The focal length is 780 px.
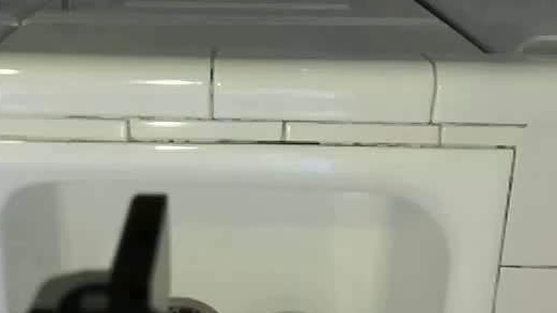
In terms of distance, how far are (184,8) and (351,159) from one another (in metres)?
0.303

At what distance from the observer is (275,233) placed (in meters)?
0.801

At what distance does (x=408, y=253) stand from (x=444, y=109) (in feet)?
0.696

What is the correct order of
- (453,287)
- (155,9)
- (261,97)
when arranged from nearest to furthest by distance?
(261,97) → (453,287) → (155,9)

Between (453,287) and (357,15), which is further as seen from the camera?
(357,15)

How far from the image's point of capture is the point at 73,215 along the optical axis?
2.563 ft

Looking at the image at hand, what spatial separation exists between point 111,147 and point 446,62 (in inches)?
9.72

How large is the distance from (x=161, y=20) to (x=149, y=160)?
193 mm

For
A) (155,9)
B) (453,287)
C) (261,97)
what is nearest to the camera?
(261,97)

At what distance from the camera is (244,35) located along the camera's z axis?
24.83 inches

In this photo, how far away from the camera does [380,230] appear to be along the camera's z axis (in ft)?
2.613

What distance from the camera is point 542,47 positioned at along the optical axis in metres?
0.611

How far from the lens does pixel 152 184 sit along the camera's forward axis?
1.928 feet

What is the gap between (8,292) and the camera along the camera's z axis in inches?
25.34

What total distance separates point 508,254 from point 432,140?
0.112 metres

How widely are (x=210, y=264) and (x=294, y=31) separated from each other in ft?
0.911

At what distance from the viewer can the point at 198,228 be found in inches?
31.39

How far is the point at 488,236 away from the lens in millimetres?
599

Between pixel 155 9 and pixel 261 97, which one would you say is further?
pixel 155 9

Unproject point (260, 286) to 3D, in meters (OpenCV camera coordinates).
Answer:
(-0.020, 0.136, 0.823)

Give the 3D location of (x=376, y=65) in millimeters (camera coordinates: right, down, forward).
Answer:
(69, -64, 556)

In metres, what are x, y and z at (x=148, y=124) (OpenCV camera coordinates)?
(-0.093, -0.023, 0.552)

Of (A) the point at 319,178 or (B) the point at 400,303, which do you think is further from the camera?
(B) the point at 400,303
